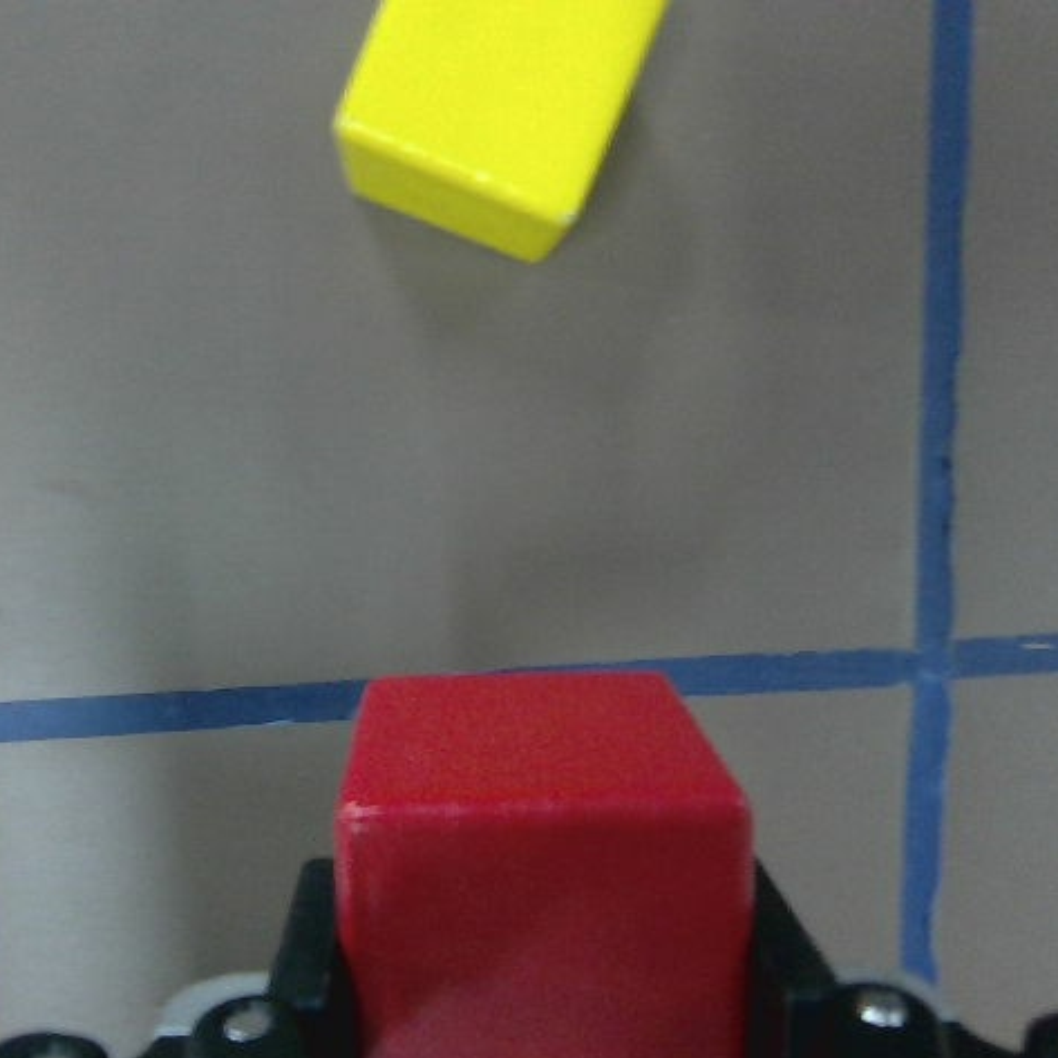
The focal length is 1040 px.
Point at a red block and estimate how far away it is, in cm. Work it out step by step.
Position in the image: (546, 844)
Endpoints: (338, 873), (752, 873)
Apparent size = 752 - 338 = 414 px
Real size ~ 5.0 cm
Distance = focal length * real size / apparent size = 1040 * 5.0 / 414 = 12.6 cm
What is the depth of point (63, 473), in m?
0.247
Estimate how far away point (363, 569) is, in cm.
25.1
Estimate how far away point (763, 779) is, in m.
0.258
